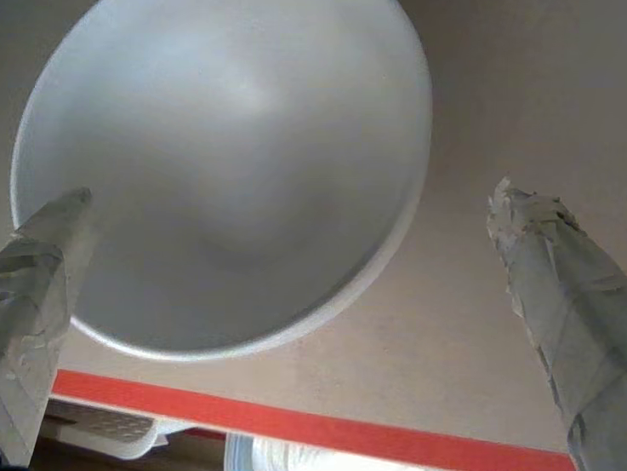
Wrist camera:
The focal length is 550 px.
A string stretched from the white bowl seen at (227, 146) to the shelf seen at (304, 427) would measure 9.4 centimeters.
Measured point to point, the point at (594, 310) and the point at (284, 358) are 11.2 centimeters apart.
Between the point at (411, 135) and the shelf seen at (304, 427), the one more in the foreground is the point at (411, 135).
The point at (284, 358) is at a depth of 18.2 centimeters.
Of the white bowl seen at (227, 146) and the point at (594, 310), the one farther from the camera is the white bowl seen at (227, 146).
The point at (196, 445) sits 59.0 centimeters from the camera.
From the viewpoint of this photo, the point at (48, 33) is 24.5 centimeters away.
